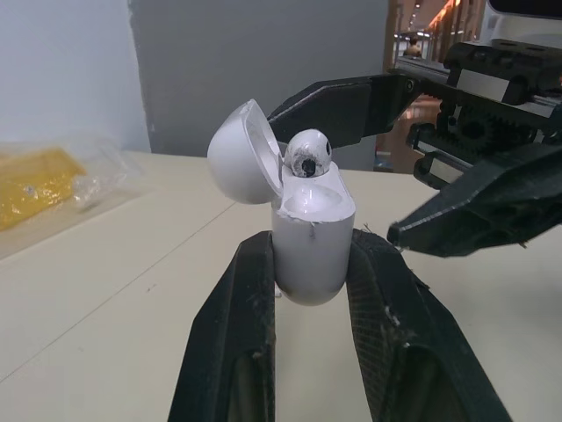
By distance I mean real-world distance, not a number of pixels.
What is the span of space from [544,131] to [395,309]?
0.090 metres

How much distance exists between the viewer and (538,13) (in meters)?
0.122

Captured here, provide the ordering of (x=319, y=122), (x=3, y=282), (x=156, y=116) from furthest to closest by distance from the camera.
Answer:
1. (x=156, y=116)
2. (x=3, y=282)
3. (x=319, y=122)

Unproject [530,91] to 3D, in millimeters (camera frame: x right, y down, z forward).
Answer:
(80, -38, 110)

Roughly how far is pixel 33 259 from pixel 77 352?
0.601 feet

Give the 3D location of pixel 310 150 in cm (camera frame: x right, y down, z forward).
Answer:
(0.7, -1.4, 8.1)

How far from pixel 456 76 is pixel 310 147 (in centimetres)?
8.3

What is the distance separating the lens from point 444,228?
85mm

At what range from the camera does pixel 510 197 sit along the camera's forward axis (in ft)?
0.273

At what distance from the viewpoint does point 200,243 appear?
0.383 meters

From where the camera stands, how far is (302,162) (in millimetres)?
82

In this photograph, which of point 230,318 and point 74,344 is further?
point 74,344

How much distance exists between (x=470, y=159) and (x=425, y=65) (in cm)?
4.2

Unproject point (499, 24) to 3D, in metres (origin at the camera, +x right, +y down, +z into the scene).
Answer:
(0.085, -0.073, 0.134)

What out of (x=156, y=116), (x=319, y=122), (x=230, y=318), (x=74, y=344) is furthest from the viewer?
(x=156, y=116)

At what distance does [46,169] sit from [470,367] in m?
0.536

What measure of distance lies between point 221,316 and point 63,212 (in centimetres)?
47.6

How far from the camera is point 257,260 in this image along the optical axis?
0.258 ft

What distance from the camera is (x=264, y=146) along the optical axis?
0.270ft

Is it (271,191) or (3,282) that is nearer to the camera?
(271,191)

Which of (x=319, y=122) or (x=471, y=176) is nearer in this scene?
(x=471, y=176)

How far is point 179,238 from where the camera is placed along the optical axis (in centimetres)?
39.7

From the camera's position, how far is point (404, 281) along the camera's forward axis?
69mm
